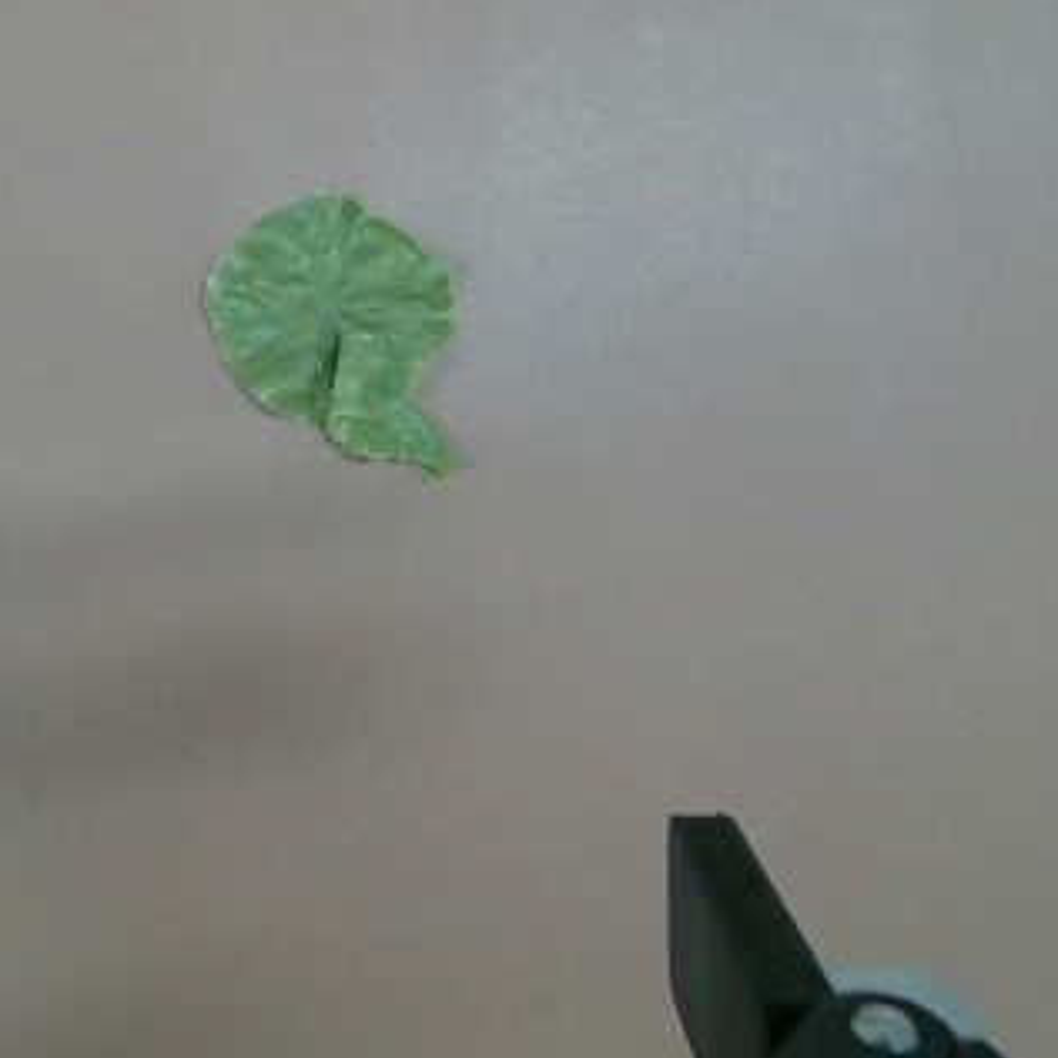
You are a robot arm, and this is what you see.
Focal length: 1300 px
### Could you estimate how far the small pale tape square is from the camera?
The camera can't see the small pale tape square from here.

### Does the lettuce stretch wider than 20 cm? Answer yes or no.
no

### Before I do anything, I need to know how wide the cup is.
No cup in view, so I can't say.

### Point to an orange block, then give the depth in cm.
This photo doesn't show any orange block.

